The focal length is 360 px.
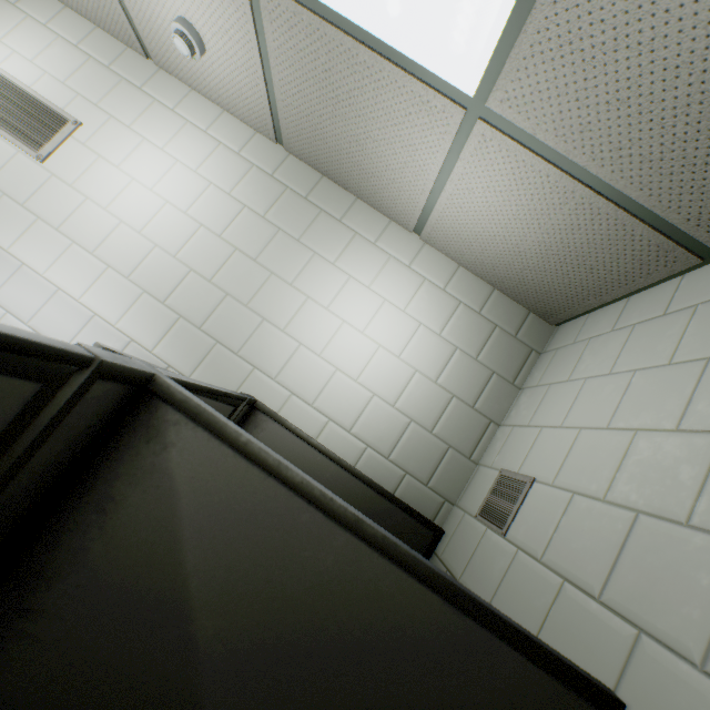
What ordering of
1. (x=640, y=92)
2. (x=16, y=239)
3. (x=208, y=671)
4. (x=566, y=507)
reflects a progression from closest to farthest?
(x=208, y=671) < (x=640, y=92) < (x=566, y=507) < (x=16, y=239)

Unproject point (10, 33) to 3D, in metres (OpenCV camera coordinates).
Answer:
(-2.14, -2.00, 2.21)

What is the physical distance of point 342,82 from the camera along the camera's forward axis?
4.97ft

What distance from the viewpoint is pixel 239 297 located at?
6.59 feet

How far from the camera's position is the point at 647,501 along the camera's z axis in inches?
36.4

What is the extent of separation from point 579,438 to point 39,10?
389 centimetres

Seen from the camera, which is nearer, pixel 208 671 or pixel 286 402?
pixel 208 671

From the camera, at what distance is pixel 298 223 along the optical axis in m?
2.12

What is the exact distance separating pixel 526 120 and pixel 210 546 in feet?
5.06

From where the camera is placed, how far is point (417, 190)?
180 cm

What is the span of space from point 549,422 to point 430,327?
790 millimetres

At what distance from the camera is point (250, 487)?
2.37 feet

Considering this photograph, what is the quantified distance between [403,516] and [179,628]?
4.16 feet

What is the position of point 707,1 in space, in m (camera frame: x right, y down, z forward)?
(0.77, -0.77, 0.77)

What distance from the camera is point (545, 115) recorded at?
1156mm

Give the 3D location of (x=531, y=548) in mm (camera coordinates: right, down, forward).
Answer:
(594, 650, 1191)

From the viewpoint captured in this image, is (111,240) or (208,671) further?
(111,240)

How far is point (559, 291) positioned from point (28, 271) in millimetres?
2851

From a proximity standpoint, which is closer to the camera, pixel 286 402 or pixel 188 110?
pixel 286 402

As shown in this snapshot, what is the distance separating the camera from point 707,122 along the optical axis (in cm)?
94

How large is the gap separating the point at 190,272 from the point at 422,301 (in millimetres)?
1340

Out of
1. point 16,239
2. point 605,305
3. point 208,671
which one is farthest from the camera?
point 16,239

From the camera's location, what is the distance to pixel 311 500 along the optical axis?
0.72 meters
